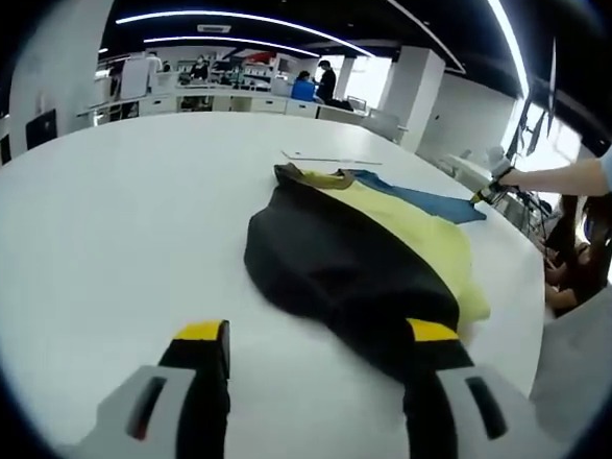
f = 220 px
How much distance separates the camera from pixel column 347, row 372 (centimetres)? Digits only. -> 12.9
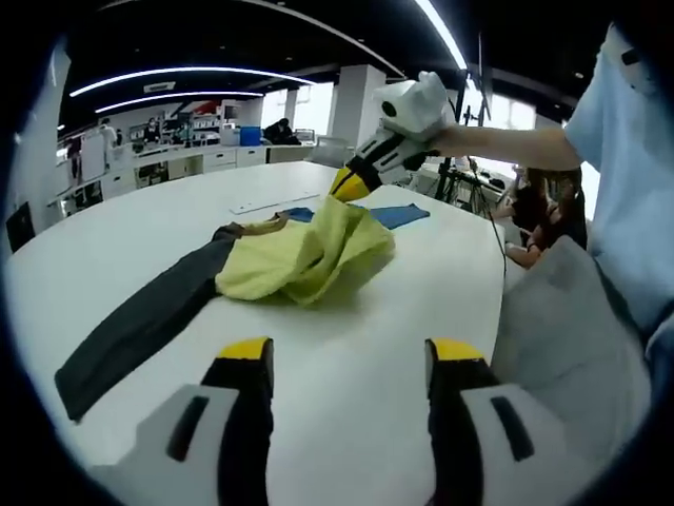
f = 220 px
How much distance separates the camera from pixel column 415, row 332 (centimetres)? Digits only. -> 25.0
